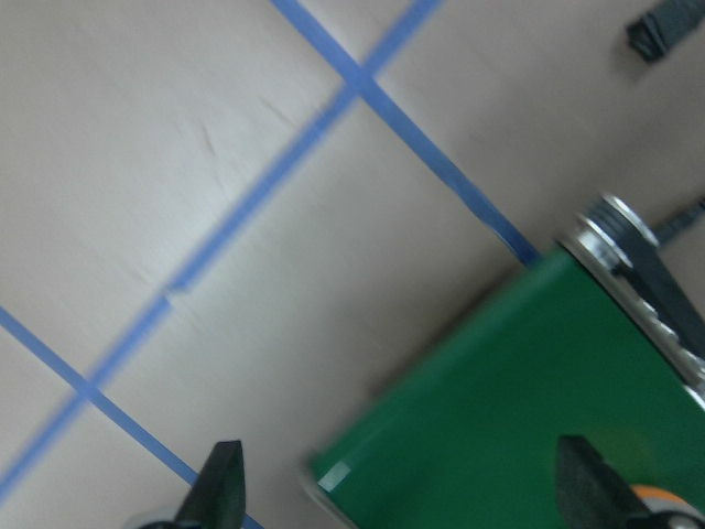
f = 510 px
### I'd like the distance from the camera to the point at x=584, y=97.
It's 0.254 meters away.

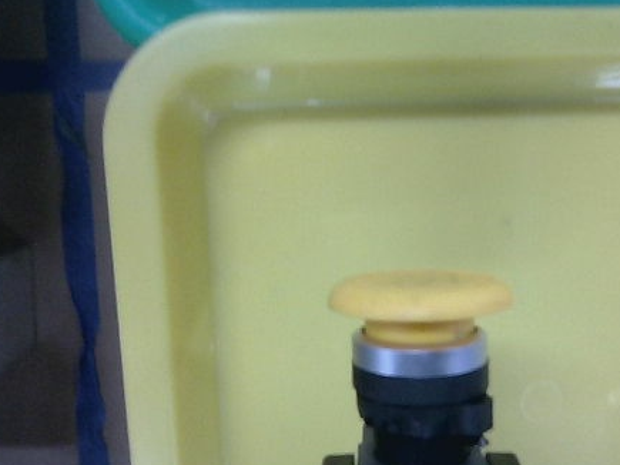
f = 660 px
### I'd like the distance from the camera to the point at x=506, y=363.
It's 0.230 meters away.

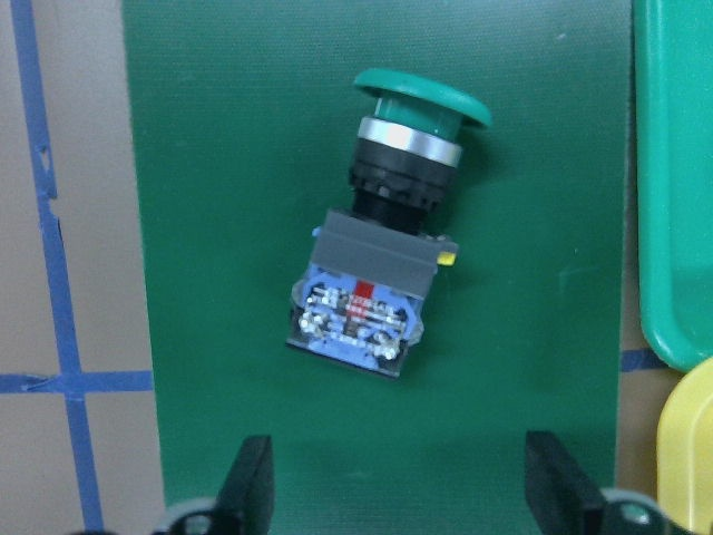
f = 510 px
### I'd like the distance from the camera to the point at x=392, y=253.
It's 0.133 meters away.

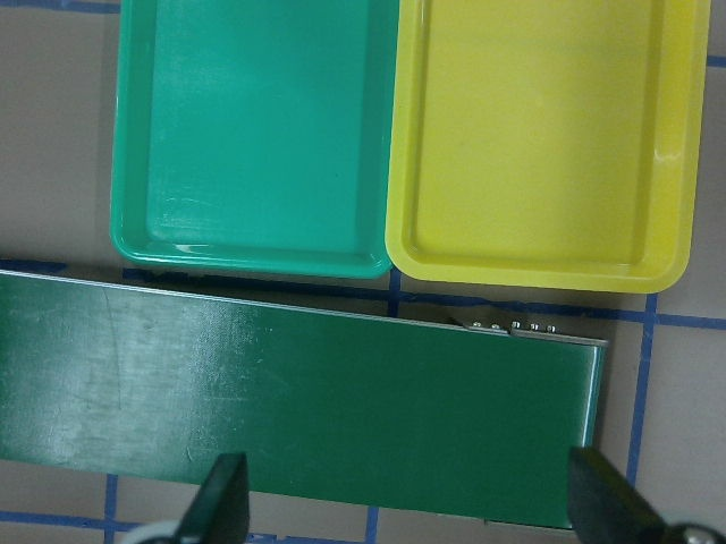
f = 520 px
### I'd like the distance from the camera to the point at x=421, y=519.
It's 0.494 meters away.

